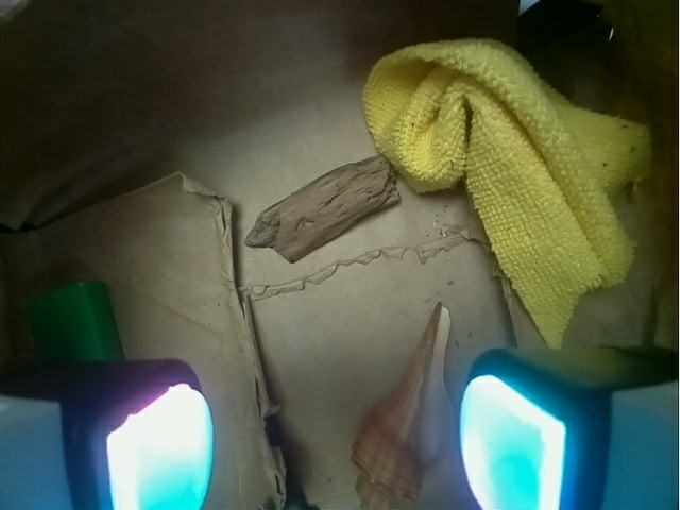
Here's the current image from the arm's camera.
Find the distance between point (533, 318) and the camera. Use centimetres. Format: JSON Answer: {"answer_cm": 12.7}
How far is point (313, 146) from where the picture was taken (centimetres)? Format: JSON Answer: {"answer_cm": 14.9}
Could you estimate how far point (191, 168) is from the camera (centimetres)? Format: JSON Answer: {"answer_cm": 15.1}
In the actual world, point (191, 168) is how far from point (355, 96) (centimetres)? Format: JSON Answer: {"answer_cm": 7.7}
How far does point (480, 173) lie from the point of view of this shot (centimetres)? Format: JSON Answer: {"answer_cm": 11.3}
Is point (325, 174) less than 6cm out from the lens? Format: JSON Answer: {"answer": false}
